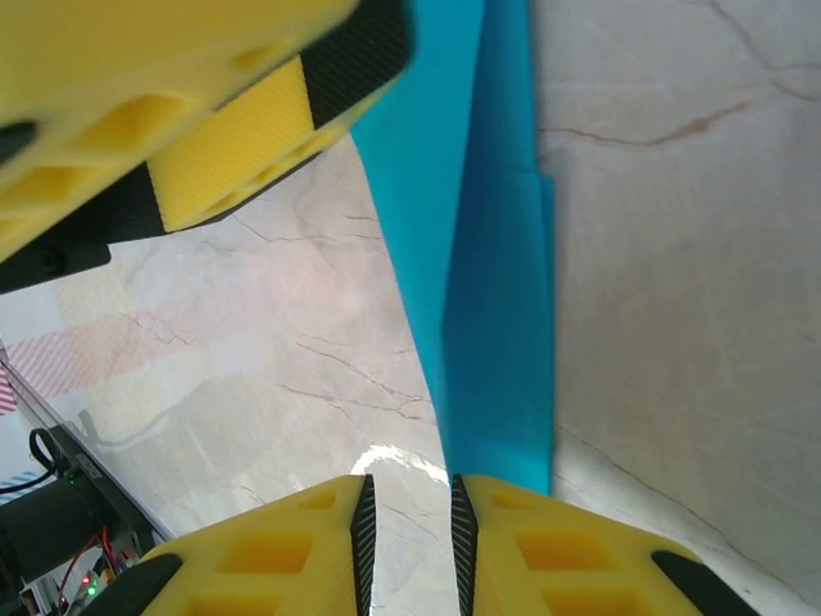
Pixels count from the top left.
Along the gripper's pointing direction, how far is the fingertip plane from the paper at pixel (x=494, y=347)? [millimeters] 20 mm
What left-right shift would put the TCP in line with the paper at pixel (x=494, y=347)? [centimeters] right 1.6 cm
